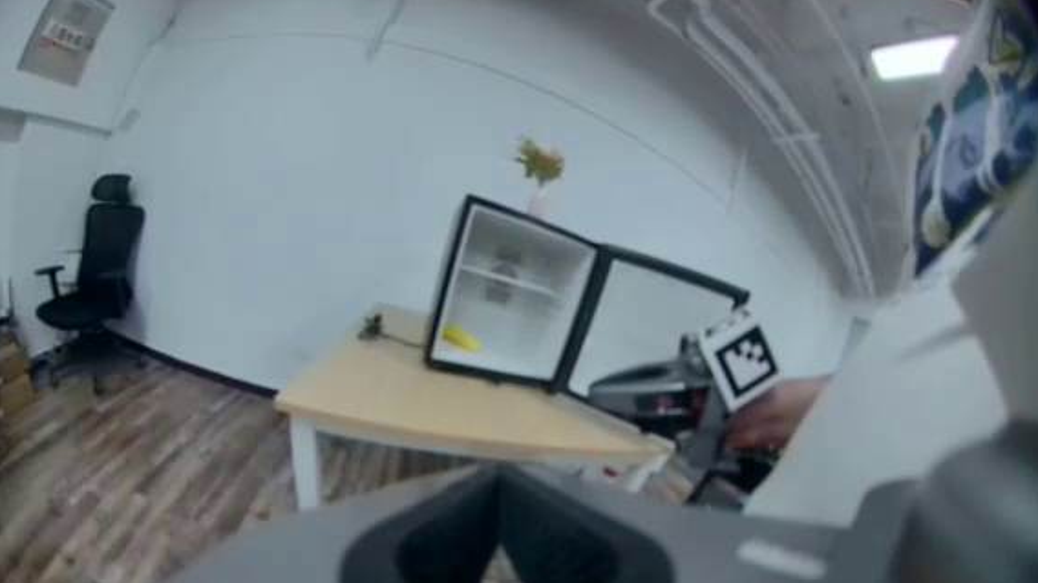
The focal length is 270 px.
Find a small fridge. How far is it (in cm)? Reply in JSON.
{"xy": [554, 309], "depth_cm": 89.8}
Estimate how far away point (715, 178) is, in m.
1.621
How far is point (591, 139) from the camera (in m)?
1.370
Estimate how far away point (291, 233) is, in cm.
118.3
